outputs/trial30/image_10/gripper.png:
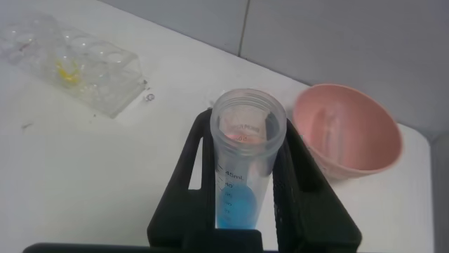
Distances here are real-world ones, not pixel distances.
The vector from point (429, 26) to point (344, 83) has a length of fourteen centimetres.
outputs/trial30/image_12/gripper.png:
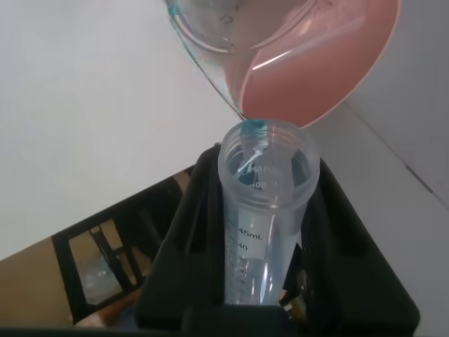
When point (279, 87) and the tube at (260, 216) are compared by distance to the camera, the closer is the tube at (260, 216).
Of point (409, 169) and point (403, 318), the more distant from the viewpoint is point (409, 169).
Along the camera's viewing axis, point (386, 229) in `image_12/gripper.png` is forty-one centimetres out.
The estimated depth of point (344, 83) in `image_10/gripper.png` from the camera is forty-two centimetres.
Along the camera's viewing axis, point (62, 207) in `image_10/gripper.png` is twenty-eight centimetres out.
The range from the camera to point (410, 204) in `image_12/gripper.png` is thirty-nine centimetres.
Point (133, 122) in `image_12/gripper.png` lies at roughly twenty-nine centimetres from the camera.
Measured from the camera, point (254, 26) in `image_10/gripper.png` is forty-two centimetres away.
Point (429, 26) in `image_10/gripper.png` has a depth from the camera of thirty centimetres.
